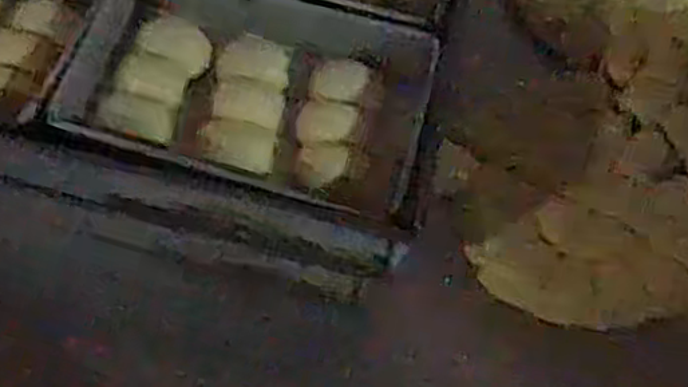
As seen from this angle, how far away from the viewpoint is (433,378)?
0.55m

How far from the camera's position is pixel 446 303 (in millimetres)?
571

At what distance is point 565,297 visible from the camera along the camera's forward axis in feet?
1.92

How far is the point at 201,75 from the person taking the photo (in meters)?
0.55

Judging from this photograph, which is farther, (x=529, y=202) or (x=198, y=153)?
(x=529, y=202)

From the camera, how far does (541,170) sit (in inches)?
24.25

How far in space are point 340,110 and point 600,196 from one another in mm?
195

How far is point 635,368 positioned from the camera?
56.7 cm

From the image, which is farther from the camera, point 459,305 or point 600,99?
point 600,99

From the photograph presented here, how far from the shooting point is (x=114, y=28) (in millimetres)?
544

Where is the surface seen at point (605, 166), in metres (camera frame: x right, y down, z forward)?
(0.179, -0.019, 0.627)

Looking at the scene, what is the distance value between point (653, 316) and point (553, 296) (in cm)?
6.2

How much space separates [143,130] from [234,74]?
6.9 centimetres

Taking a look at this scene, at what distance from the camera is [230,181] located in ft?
1.75

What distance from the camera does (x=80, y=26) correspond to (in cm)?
52.1

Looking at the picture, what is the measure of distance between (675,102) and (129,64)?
38.8 centimetres

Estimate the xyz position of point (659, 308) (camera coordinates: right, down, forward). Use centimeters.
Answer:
(19.7, 7.1, 58.2)

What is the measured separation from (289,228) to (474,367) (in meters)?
0.14

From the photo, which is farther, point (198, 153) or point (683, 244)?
point (683, 244)

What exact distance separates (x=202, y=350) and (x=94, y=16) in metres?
0.21

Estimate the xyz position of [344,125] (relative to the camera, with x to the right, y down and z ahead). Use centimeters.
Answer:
(0.0, -4.1, 53.8)
